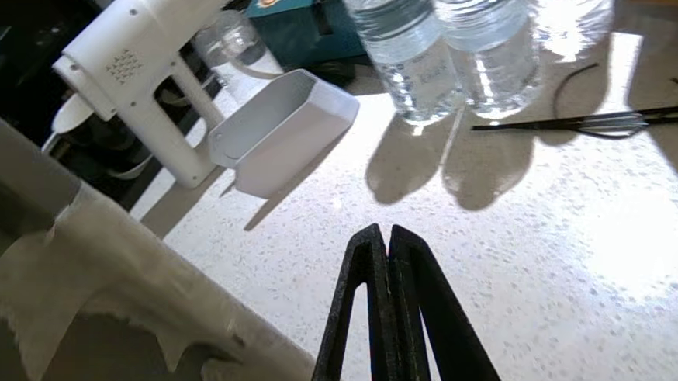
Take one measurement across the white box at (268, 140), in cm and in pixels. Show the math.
True span ≈ 14.4 cm
Edge pixels: (234, 171), (331, 84)
Span in pixels = √((331 − 234)² + (171 − 84)²) = 130 px
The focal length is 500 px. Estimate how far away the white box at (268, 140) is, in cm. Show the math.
Distance from the camera = focal length × true span / span in pixels = 500 × 14.4 / 130 = 55.4 cm
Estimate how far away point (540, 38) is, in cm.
47.7
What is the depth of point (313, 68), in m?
0.674
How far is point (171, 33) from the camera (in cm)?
55.2
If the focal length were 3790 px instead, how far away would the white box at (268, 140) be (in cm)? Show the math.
Distance from the camera = focal length × true span / span in pixels = 3790 × 14.4 / 130 = 419.8 cm
